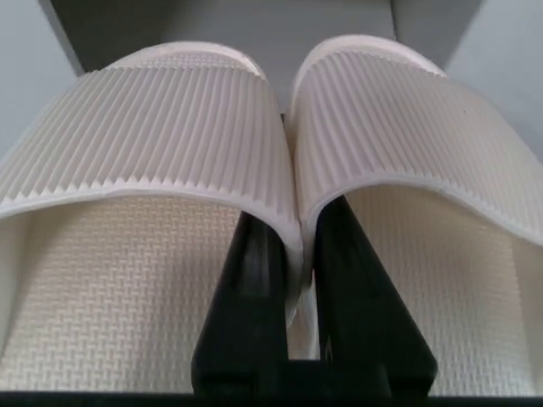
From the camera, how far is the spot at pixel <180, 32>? Roughly 52.5 cm from the viewpoint.
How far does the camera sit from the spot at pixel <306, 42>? Somewhere near 51.2 cm.
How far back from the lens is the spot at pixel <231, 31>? The camera is 52.4 cm from the spot at pixel <231, 31>.
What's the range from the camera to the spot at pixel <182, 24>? It's about 52.7 cm away.
